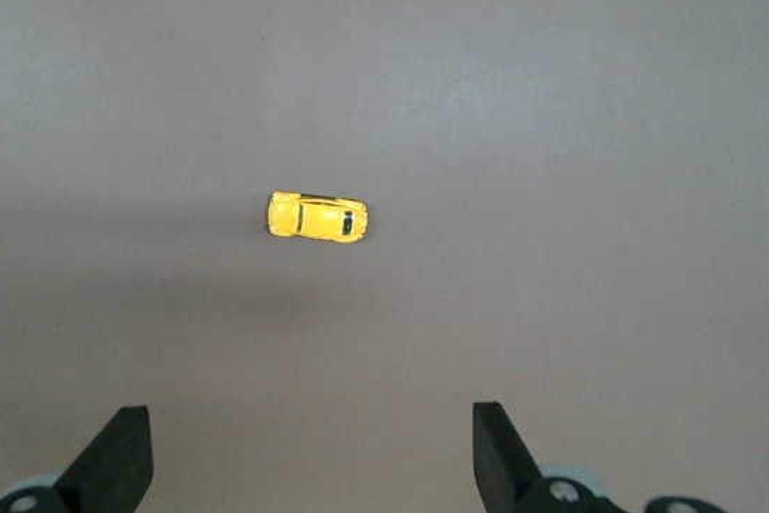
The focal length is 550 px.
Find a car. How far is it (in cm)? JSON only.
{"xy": [328, 218], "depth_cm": 55.9}
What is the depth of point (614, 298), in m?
0.601
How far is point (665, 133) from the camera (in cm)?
57.7
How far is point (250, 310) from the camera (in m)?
0.617
